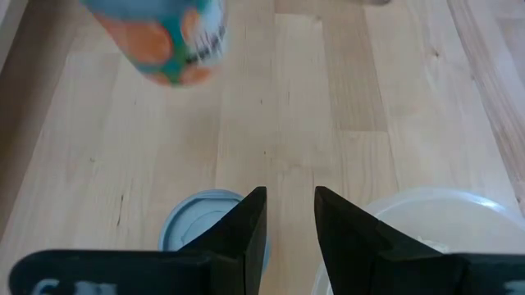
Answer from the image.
Operator: Compute the depth of the can at (166, 32) in camera coordinates. (in m)
Robot: 0.122m
Operator: How far must the arm move sideways so the gripper is aligned with the can at (166, 32) in m?
Robot: 0.055m to the left
